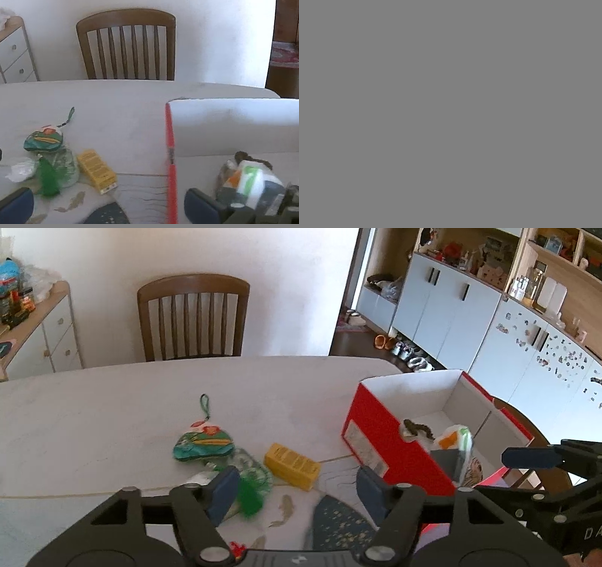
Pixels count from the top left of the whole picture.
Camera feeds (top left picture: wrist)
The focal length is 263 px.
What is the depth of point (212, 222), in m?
0.097
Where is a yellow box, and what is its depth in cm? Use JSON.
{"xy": [96, 171], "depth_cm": 38.8}
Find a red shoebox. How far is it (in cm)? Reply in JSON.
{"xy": [172, 157], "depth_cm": 29.5}
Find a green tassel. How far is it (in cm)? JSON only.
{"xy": [48, 180], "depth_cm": 39.9}
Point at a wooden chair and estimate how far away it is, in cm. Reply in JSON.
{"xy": [126, 17], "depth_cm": 110.9}
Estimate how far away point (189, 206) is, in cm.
12.0
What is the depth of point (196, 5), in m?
1.085
